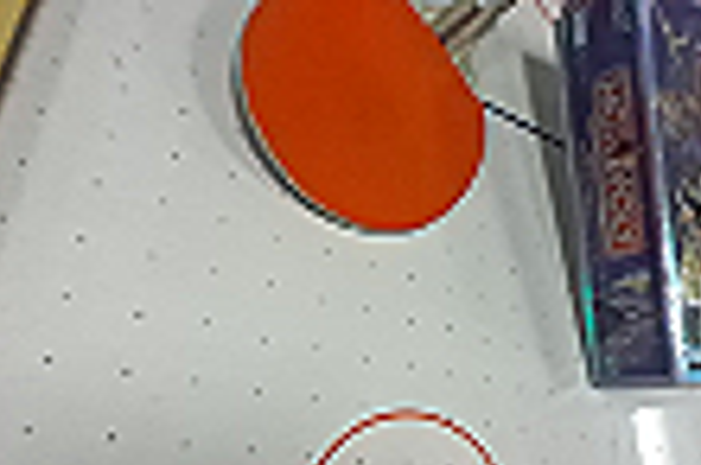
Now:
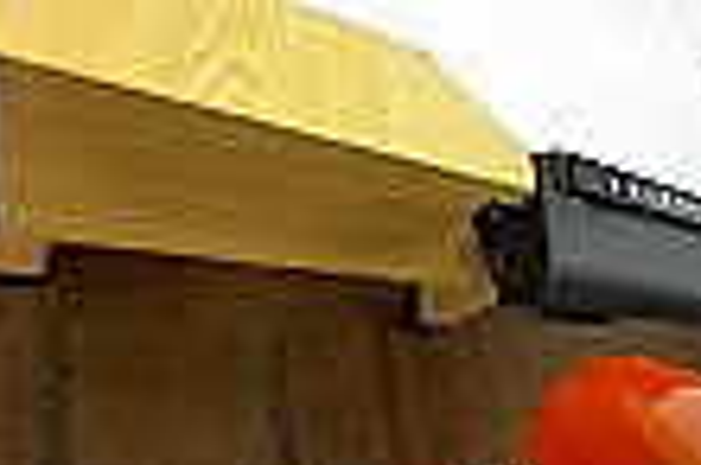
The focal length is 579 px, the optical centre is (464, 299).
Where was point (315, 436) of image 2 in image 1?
out of view
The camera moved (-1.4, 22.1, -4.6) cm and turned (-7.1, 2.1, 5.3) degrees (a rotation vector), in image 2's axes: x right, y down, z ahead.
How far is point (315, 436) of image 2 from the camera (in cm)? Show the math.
In image 1: out of view, so can't triangulate
Depth by eye ≈ 93.7 cm
